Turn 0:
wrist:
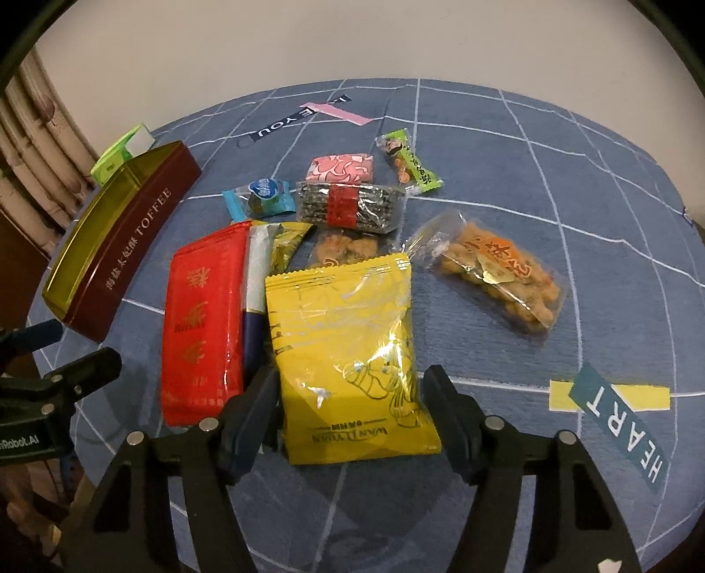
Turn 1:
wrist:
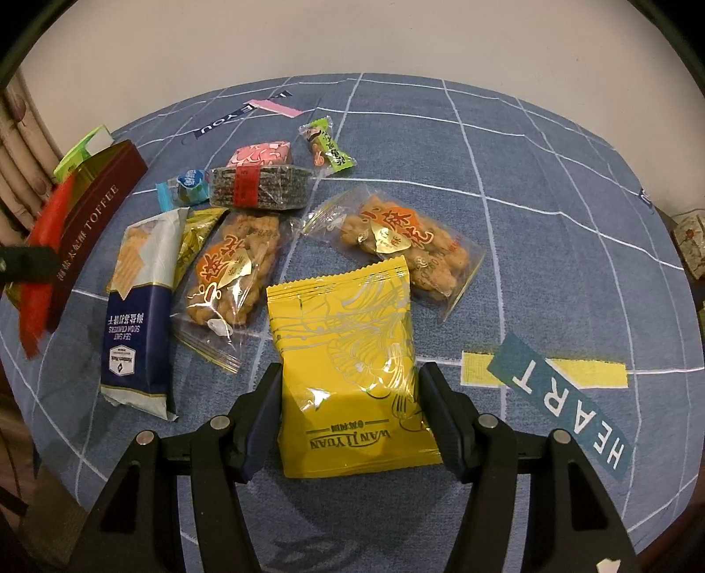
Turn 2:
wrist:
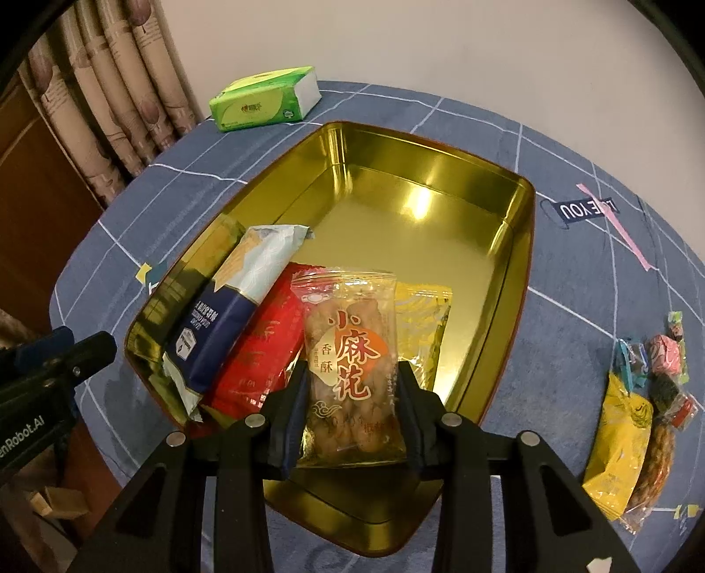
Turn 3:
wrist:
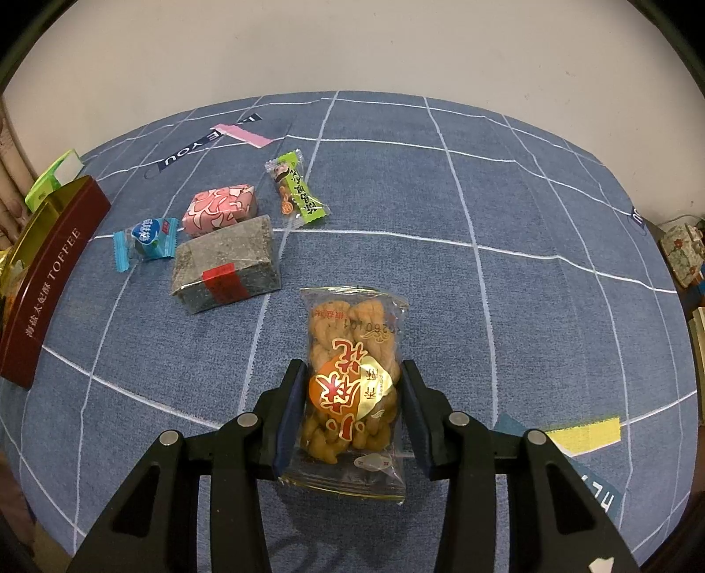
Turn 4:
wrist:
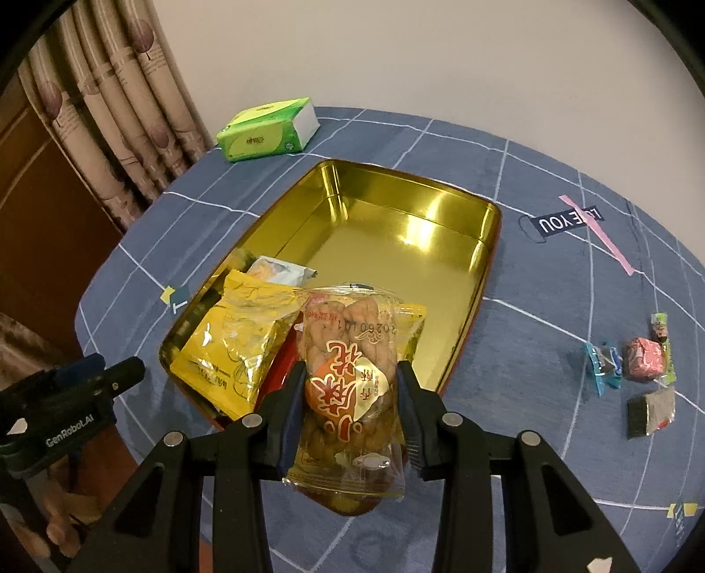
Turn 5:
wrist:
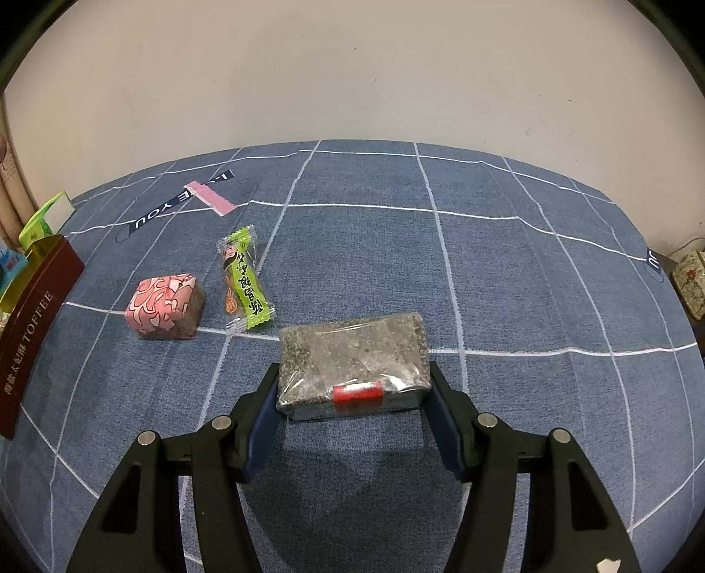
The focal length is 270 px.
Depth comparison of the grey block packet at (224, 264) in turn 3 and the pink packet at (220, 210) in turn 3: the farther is the pink packet.
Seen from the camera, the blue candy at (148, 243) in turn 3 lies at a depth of 6 in.
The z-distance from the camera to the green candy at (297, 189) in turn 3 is 7 in.
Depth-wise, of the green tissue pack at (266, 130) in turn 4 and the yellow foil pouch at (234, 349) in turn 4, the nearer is the yellow foil pouch.
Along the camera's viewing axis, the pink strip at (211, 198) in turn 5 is 9 in out.
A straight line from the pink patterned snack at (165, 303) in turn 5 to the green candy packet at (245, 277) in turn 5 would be 2 in long.
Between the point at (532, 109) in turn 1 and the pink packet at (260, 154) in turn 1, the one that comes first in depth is the pink packet at (260, 154) in turn 1.
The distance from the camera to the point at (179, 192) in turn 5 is 10 in.
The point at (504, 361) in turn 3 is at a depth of 5 in.
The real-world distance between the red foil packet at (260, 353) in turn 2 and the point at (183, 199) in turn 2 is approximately 9 in.
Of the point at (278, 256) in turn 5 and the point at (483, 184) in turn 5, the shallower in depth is the point at (278, 256) in turn 5.
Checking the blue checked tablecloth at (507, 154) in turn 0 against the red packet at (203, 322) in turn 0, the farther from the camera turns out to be the blue checked tablecloth.
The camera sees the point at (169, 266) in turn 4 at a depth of 11 in.
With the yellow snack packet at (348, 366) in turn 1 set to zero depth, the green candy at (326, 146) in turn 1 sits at 3 in.
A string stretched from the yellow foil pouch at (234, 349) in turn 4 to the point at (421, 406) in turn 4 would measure 5 in.
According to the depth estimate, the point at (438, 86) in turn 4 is 12 in from the camera.
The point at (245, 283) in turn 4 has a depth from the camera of 7 in.
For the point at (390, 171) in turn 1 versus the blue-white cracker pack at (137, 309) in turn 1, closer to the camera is the blue-white cracker pack at (137, 309) in turn 1.
